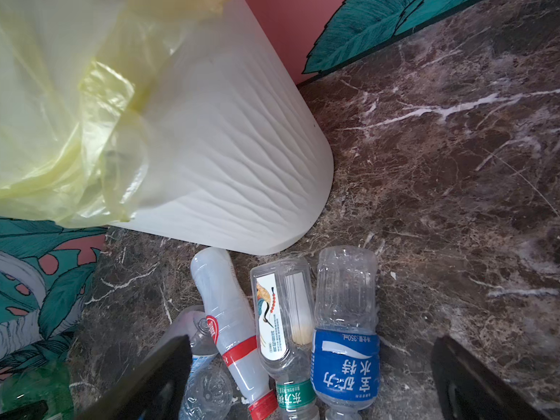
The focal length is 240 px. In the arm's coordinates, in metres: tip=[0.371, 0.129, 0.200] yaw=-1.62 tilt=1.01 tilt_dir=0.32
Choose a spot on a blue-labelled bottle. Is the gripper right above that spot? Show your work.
Blue-labelled bottle: at (344, 362)
Spot straight below the gripper: (403, 342)
Offset right in the picture ≈ -0.038 m
Offset up in the picture ≈ -0.014 m
Picture right, in the arm's axes = (cos(yaw), sin(yaw)) = (cos(-1.62), sin(-1.62)) = (-0.049, -0.999)
Picture up, in the arm's axes = (-sin(yaw), cos(yaw)) = (0.999, -0.049)
Move = offset right × picture right + offset up × picture up = -0.038 × (-0.049, -0.999) + (-0.014) × (0.999, -0.049) = (-0.012, 0.039) m
Target = tip + move = (0.371, 0.129) + (-0.012, 0.039) = (0.359, 0.168) m
Distance to move = √((-0.012)² + 0.039²) = 0.041 m
Lined up (within 0.02 m)? 0.041 ≥ 0.02, so no
